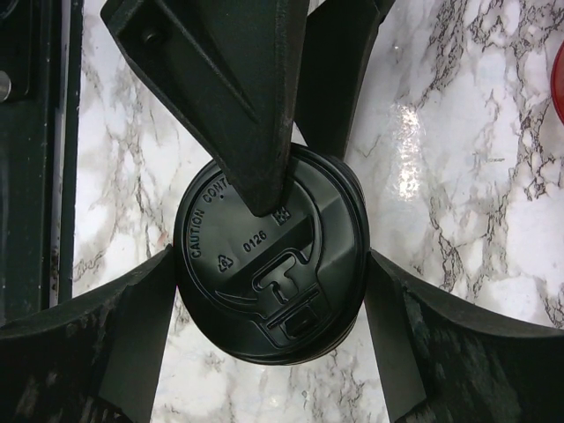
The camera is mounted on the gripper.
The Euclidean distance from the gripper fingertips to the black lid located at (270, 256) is 1.4 cm.
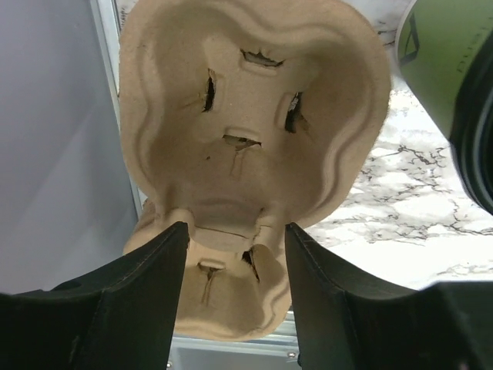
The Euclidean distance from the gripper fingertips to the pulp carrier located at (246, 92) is 7.0 cm.
